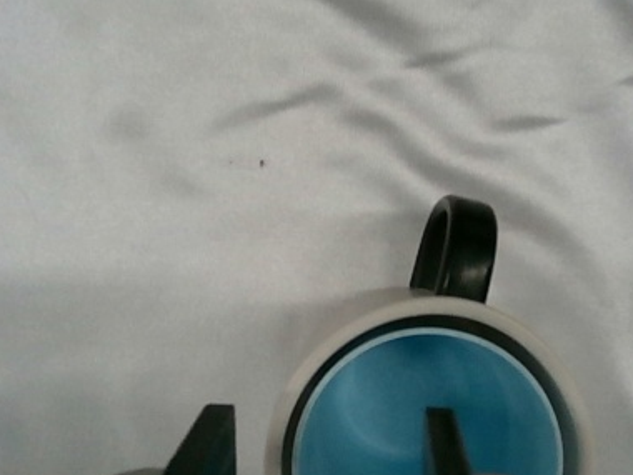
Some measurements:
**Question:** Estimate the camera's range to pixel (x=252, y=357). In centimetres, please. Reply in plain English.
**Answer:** Pixel (x=252, y=357) lies at roughly 27 centimetres from the camera.

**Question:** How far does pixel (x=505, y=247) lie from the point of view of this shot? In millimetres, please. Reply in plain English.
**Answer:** The estimated depth of pixel (x=505, y=247) from the camera is 266 millimetres.

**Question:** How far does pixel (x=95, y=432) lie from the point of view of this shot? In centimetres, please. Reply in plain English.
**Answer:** From the viewpoint of this photo, pixel (x=95, y=432) is 27 centimetres away.

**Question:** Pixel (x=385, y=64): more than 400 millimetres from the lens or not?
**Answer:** no

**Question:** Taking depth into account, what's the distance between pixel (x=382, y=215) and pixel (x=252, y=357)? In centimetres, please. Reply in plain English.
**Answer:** The distance separating pixel (x=382, y=215) and pixel (x=252, y=357) is roughly 8 centimetres.

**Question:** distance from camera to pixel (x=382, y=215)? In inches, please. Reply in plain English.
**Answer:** Pixel (x=382, y=215) appears at a camera distance of 11 inches.

